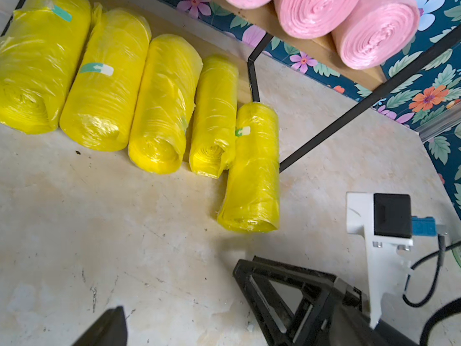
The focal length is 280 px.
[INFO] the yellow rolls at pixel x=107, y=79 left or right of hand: left
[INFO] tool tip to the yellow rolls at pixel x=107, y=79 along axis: 7 inches
